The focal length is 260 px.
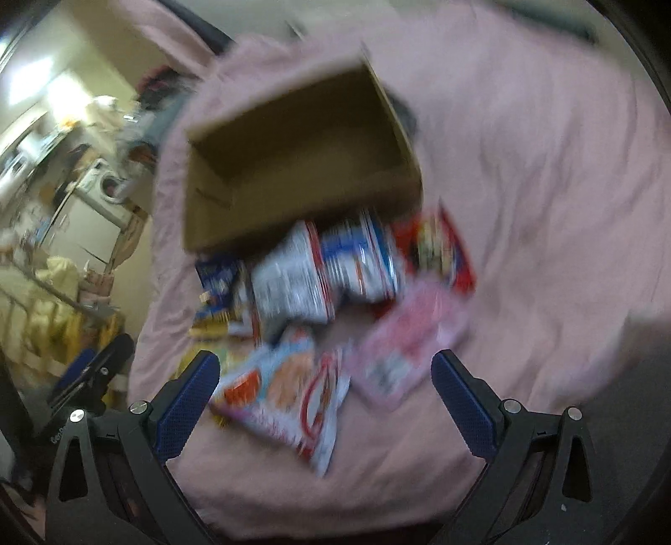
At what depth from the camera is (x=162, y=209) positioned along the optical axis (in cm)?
47.1

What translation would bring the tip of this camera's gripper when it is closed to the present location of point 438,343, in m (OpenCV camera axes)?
(0.087, 0.014, 0.053)

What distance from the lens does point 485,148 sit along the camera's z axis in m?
0.270

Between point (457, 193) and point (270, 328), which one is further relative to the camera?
point (457, 193)

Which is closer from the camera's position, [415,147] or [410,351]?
[410,351]

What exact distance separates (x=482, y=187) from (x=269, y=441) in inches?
14.43

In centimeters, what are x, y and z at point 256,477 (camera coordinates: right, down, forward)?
(-7.1, 20.4, 20.2)

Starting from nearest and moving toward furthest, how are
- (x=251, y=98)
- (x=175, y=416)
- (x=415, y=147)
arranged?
(x=175, y=416), (x=415, y=147), (x=251, y=98)

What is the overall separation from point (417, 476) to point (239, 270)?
282 mm

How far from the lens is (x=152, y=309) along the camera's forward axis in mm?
419

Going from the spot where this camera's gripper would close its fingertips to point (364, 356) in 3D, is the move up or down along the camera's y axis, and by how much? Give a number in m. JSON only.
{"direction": "down", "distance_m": 0.029}

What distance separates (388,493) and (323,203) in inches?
10.15

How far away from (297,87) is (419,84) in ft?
0.996

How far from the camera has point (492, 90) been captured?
0.304 m

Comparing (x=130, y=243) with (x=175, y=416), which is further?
(x=130, y=243)

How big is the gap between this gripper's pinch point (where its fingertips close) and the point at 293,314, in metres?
0.089

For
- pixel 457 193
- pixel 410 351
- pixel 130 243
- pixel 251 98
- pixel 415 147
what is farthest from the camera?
pixel 130 243

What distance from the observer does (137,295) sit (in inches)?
55.04

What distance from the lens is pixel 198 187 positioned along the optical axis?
0.320 m

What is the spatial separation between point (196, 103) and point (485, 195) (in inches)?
30.96

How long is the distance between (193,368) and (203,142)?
1.120 feet

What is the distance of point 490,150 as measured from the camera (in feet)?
0.869

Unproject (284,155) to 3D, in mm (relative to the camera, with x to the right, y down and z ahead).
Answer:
(-63, -191, 364)

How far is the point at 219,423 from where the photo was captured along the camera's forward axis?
0.240m

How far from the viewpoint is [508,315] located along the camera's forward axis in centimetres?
18.5

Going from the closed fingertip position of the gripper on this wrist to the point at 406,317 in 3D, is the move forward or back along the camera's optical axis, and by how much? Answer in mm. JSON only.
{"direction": "forward", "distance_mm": 75}

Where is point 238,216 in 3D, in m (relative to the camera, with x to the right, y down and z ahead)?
(-0.135, -0.097, 0.379)
